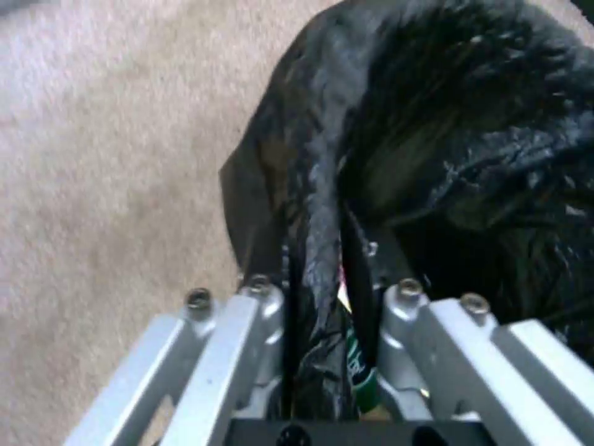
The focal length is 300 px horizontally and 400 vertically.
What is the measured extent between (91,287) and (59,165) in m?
0.112

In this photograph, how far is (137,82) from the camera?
38.5 centimetres

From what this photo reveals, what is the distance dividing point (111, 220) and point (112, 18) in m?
0.214

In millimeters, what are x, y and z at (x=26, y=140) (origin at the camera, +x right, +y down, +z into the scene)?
(-296, -67, 327)

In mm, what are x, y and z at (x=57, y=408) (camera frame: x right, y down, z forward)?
(-222, 129, 276)

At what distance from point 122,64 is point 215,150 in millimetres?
144

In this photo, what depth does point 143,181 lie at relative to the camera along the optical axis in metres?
0.355

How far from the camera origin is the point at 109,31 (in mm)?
391

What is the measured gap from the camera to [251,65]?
1.465 feet

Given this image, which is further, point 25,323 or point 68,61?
point 68,61

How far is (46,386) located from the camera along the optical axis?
0.911 ft

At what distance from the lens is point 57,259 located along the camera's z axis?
1.008 feet

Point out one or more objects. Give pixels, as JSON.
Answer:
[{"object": "black bag", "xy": [445, 123]}]

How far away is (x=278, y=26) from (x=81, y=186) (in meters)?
0.330

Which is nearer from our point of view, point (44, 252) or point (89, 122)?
point (44, 252)

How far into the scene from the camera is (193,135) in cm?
38.9

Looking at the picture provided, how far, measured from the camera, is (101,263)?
1.045 ft
